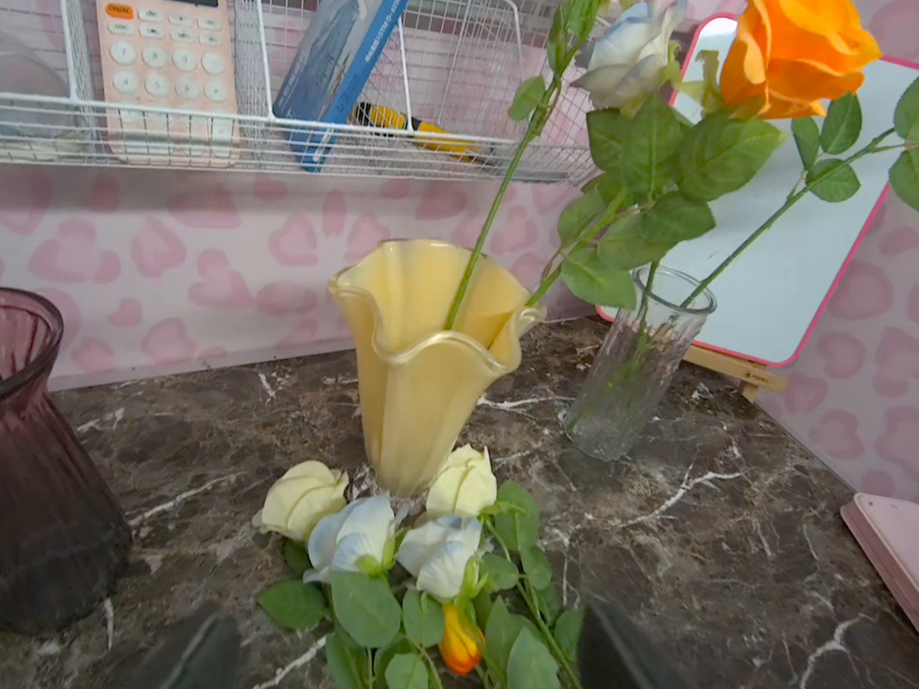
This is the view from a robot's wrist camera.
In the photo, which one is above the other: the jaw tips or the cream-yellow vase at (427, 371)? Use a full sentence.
In the photo, the cream-yellow vase at (427, 371) is above the jaw tips.
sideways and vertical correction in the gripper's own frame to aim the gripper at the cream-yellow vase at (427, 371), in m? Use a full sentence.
The in-plane displacement from the gripper axis to the cream-yellow vase at (427, 371) amounts to 0.012 metres right and 0.069 metres down.
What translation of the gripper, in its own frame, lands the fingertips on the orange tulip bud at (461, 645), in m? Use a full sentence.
The hand-frame displacement from the fingertips to the orange tulip bud at (461, 645) is 0.040 metres right, 0.264 metres down and 0.173 metres forward.
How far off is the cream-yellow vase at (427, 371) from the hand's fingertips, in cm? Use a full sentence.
Right now, the cream-yellow vase at (427, 371) is 22.4 centimetres from the gripper tips.
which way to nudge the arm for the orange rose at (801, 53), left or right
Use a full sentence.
The orange rose at (801, 53) is positioned to the gripper's right.
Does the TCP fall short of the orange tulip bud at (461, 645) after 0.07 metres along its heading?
yes
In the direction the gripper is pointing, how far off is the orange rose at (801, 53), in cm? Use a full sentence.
In the gripper's forward direction, the gap from the tips to the orange rose at (801, 53) measures 19.5 centimetres.
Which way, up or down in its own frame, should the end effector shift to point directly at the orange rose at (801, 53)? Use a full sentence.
To aim directly at the orange rose at (801, 53), the end effector must shift, in its own frame, up.
